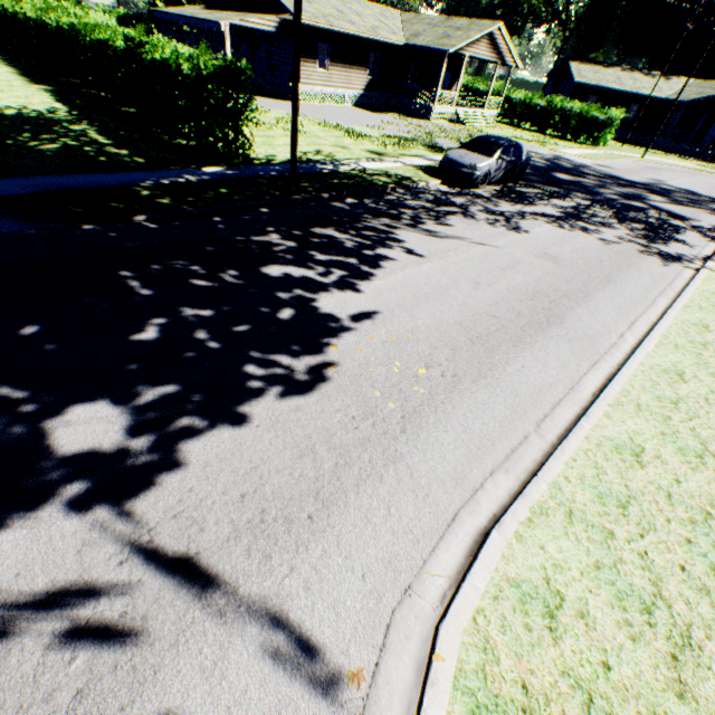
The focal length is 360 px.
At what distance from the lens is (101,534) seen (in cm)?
312

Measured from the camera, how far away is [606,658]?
9.52ft

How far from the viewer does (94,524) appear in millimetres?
3170

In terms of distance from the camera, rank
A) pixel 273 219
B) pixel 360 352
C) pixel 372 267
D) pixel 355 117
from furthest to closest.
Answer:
pixel 355 117 > pixel 273 219 > pixel 372 267 > pixel 360 352

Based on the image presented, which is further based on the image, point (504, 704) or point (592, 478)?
point (592, 478)

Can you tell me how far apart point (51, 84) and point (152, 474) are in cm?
2480

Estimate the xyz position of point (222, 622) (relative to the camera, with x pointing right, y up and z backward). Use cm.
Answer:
(-105, -206, -278)

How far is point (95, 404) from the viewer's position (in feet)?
13.5

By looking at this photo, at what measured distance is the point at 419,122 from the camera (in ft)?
90.6

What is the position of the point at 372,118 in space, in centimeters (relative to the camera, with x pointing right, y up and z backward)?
(108, 1708, -2559)

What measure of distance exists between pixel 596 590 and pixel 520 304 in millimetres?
5483

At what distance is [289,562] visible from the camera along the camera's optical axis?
10.4ft

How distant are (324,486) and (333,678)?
5.03ft

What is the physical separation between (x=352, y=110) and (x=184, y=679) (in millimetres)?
33147

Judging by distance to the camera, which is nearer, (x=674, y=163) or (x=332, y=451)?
(x=332, y=451)

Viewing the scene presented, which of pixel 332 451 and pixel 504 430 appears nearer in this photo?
pixel 332 451

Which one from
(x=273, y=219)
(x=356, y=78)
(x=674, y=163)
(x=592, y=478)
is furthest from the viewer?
(x=674, y=163)

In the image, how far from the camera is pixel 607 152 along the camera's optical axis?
3028 centimetres

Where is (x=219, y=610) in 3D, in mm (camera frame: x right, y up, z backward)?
(-1094, -2007, -2836)

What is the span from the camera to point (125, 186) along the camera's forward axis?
9.05 meters

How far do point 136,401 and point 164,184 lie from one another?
305 inches

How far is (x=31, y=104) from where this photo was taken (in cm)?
1438

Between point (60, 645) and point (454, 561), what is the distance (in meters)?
3.16
